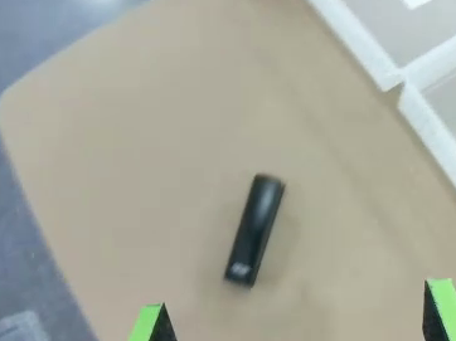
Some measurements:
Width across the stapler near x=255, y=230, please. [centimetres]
3.3 centimetres

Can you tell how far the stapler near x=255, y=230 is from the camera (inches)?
17.6 inches

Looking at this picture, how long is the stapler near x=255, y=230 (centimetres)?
11.1 centimetres

